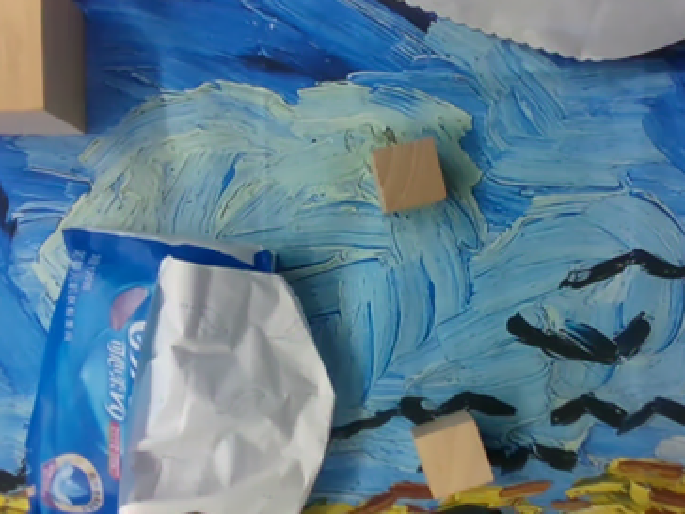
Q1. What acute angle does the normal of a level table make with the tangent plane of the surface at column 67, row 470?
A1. 75°

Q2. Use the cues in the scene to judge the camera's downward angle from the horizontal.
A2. 88°

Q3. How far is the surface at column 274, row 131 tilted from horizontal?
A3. 0°

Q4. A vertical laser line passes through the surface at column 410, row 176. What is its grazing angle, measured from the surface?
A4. 86°

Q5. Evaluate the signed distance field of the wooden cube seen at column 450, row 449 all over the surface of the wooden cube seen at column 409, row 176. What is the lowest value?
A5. 4 inches

